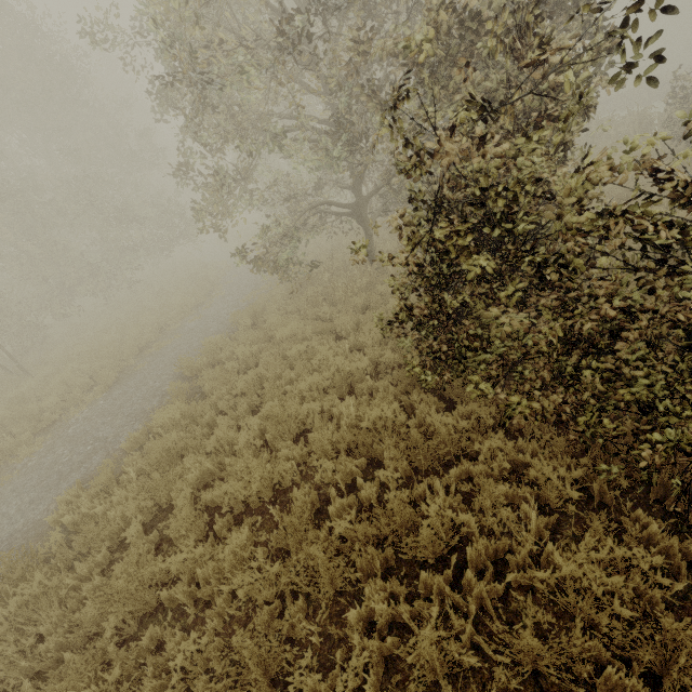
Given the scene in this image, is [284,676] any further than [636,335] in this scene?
Yes

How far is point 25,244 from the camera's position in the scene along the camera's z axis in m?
14.4

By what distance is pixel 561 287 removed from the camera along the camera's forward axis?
2.73 meters

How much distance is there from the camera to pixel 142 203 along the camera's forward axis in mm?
20516

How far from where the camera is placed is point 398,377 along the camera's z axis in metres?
6.71

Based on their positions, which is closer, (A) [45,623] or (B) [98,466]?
(A) [45,623]

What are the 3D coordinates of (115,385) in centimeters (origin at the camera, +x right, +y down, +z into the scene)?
(-701, 120, 1050)

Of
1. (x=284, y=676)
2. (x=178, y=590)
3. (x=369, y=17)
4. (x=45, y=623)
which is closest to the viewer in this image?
(x=284, y=676)

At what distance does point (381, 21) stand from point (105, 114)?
19.2 m

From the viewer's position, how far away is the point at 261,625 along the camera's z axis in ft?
11.7

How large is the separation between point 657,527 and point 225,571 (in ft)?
15.0

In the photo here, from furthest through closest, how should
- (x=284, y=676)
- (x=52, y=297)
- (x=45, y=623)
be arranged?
(x=52, y=297)
(x=45, y=623)
(x=284, y=676)

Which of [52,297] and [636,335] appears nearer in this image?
[636,335]

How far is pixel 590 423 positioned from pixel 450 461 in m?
2.12

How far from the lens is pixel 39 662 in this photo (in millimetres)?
4070

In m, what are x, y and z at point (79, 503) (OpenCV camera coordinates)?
(-4.61, 2.72, 5.99)

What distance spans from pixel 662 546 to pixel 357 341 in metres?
5.87

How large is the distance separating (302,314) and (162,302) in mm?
9066

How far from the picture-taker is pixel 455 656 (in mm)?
2799

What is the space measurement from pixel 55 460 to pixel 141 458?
2961 millimetres

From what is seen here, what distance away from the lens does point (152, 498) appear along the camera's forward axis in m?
5.73

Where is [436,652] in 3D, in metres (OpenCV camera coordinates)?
(0.73, 2.48, 2.80)

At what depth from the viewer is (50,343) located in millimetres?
15195
